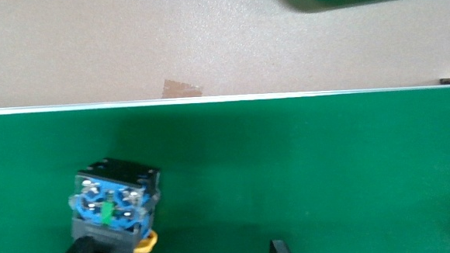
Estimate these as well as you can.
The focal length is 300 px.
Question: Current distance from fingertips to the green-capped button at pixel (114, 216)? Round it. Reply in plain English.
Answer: 4cm away.

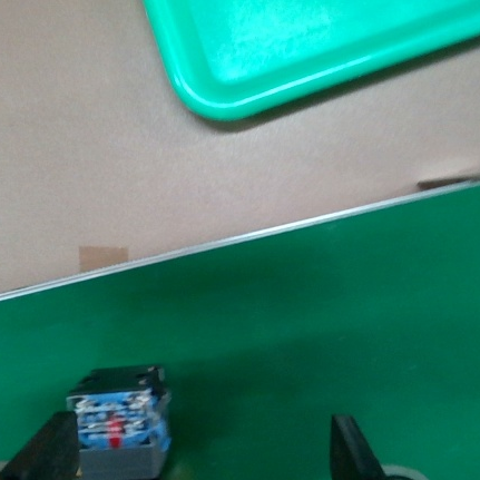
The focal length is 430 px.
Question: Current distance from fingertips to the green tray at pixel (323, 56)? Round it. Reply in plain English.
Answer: 19cm away.

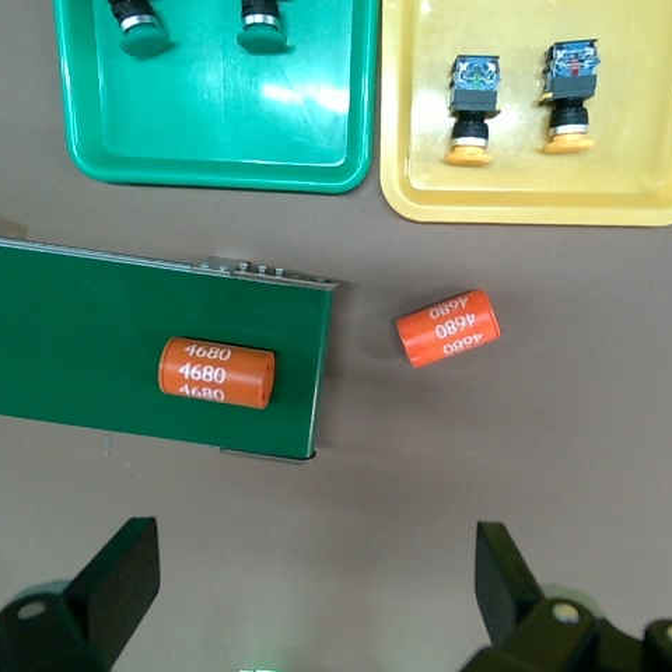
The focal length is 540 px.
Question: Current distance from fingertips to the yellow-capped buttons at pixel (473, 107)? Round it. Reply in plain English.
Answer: 36cm away.

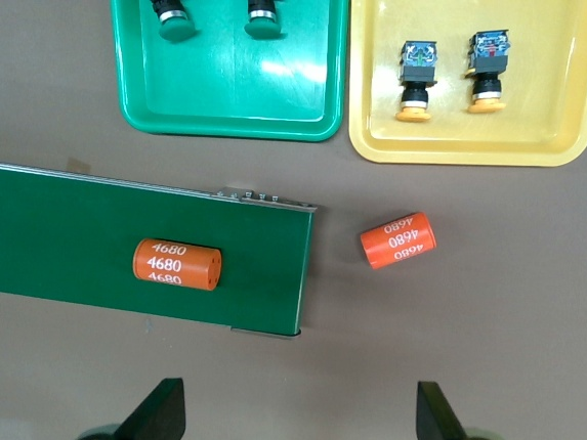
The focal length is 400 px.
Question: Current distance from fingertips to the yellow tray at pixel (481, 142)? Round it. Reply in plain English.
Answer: 39cm away.

